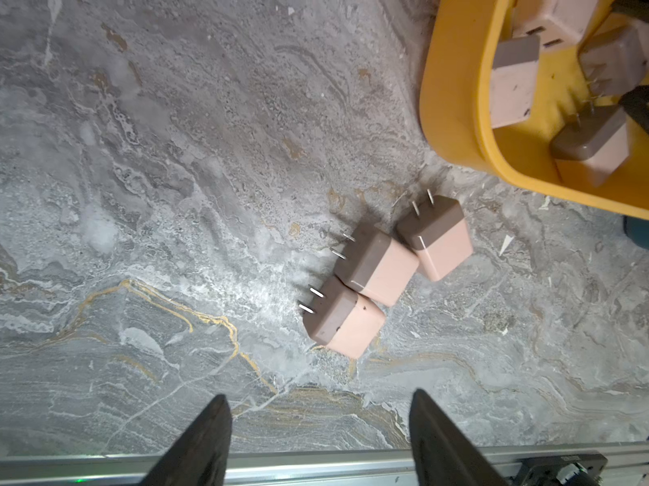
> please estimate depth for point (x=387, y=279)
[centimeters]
That's 18.3 centimeters.
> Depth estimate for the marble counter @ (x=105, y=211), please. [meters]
Depth: 0.146 meters.
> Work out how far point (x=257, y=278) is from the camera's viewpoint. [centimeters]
It's about 18.3 centimeters away.
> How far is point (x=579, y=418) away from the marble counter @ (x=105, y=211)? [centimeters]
It comes to 57.9 centimeters.
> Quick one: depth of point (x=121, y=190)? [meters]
It's roughly 0.146 meters from the lens.
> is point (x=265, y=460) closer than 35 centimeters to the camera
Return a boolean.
True
